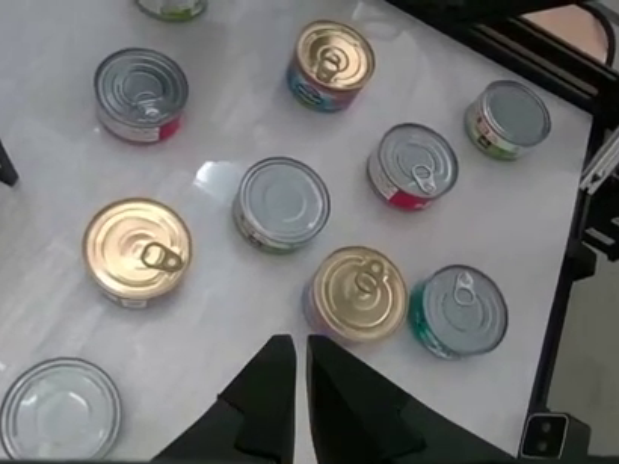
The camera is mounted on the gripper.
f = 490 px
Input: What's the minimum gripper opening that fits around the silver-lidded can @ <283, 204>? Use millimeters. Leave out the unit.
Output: 92
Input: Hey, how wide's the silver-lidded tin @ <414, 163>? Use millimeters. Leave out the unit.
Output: 82
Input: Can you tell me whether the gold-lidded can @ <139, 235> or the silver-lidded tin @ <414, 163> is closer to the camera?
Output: gold-lidded can
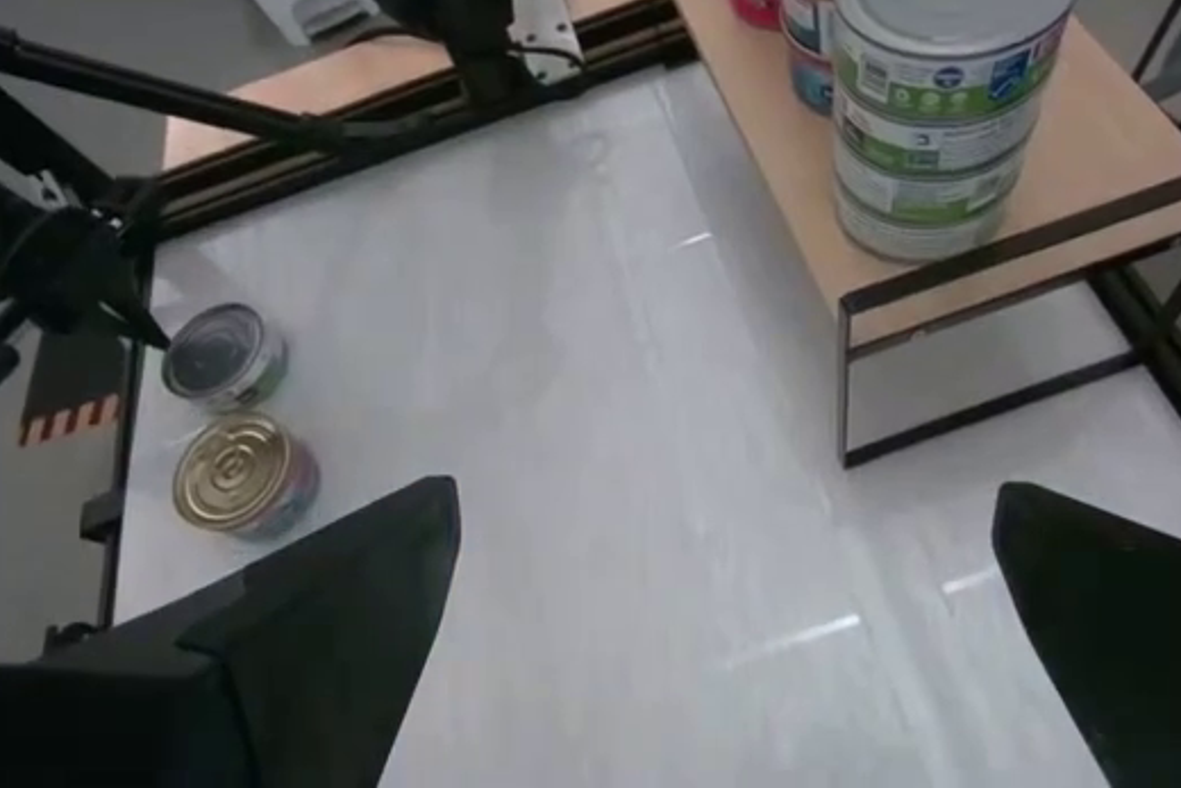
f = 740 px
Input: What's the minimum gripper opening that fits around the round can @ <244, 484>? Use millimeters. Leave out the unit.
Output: 92
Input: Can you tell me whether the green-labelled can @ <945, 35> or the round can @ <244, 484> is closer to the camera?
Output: green-labelled can
